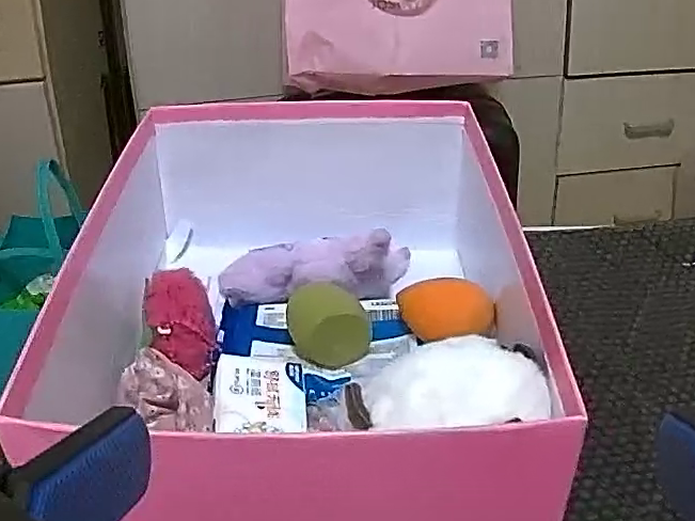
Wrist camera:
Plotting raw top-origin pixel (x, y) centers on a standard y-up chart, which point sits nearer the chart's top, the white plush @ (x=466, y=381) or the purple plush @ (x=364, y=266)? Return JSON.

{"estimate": "the white plush"}

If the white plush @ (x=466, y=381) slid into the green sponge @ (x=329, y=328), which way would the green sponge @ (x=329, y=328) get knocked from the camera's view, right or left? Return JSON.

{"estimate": "left"}

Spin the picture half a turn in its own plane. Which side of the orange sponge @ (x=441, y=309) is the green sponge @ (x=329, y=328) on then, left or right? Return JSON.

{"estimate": "right"}

